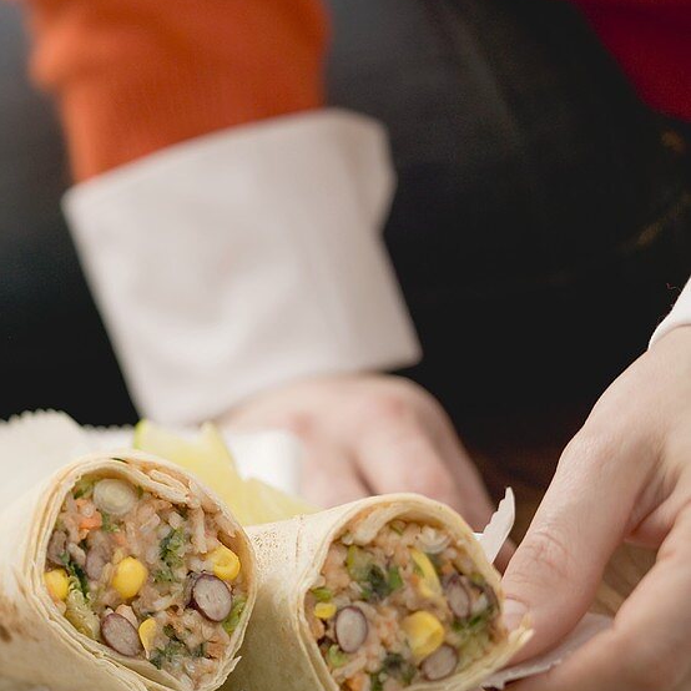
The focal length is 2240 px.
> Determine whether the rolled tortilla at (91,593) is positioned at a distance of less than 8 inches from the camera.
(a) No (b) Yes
(a) No
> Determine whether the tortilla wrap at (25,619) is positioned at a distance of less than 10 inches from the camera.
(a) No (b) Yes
(a) No
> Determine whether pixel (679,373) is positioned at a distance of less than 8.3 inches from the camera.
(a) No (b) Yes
(a) No
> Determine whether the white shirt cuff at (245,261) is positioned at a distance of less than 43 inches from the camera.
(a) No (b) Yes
(b) Yes
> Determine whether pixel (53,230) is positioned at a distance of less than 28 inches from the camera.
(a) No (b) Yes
(a) No
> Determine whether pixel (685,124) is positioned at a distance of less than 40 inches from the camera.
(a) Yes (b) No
(a) Yes
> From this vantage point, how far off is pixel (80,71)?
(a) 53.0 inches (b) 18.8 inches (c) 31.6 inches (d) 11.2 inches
(c) 31.6 inches
